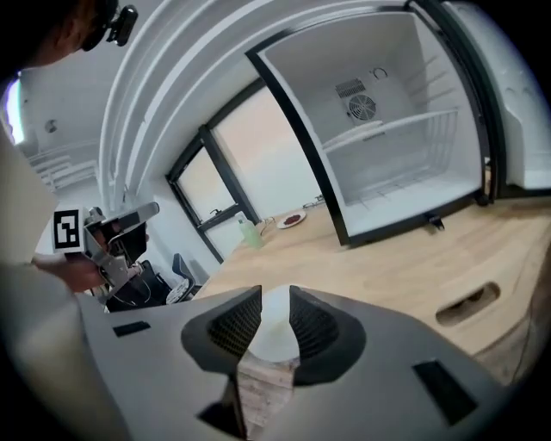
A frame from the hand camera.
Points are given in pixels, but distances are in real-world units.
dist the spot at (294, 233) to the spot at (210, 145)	1159mm
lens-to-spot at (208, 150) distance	1072mm
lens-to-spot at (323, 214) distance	526mm
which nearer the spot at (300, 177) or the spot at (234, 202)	the spot at (300, 177)
